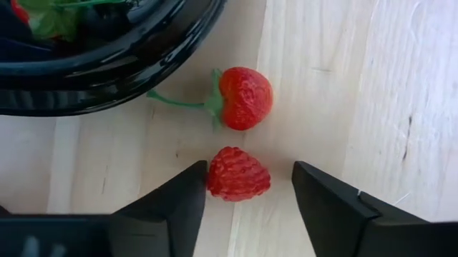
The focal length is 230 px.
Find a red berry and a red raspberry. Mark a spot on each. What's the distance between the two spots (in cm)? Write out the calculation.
Red berry: at (245, 88), depth ≈ 9.4 cm
Red raspberry: at (239, 177), depth ≈ 9.2 cm
Difference across the image ≈ 3.6 cm
Depth difference = 9.4 − 9.2 = 0.2 cm
Straight-line distance = √(difference across the image² + depth difference²) = √(3.6² + 0.2²) = 3.6 cm
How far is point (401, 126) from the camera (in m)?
0.105
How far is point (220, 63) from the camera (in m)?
0.107
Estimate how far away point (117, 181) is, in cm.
11.3
